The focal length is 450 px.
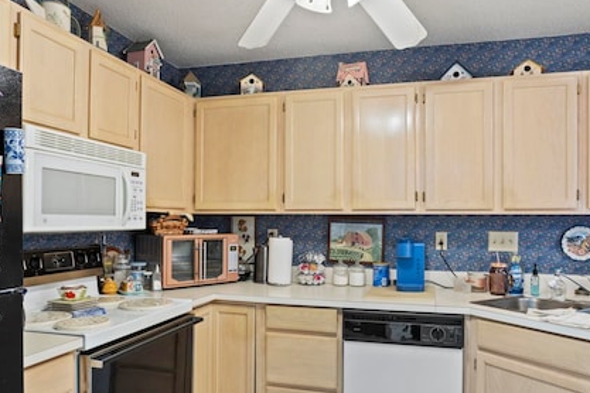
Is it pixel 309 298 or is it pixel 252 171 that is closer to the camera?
pixel 309 298

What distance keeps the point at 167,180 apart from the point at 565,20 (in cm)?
242

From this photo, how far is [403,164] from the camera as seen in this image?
106 inches

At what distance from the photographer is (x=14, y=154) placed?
1.20 metres

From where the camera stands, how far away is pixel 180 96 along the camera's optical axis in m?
2.92

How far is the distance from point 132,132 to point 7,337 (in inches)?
57.8

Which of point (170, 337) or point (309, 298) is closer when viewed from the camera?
point (170, 337)

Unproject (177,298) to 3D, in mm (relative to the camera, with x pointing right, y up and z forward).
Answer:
(-607, -533, 2316)

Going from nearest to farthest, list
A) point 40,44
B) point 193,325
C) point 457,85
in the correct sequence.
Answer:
point 40,44, point 193,325, point 457,85

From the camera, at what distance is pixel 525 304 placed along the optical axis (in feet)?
7.92

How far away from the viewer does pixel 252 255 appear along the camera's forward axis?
320 cm

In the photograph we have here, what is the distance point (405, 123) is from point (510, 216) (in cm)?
86

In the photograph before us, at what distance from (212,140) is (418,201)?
1377mm

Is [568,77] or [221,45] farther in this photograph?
[221,45]

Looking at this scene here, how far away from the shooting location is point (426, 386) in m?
2.22

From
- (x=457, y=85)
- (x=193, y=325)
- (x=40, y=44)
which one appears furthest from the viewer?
(x=457, y=85)

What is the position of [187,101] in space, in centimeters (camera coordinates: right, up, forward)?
(-71, 62, 300)

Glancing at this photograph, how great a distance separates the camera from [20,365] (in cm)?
120

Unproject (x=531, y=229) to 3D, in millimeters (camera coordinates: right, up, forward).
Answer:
(1414, -203, 2720)

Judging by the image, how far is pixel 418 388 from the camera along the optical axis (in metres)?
2.23

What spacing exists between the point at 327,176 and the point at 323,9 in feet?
4.00

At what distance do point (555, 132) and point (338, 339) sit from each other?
5.26 feet

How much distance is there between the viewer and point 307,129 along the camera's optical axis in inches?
112
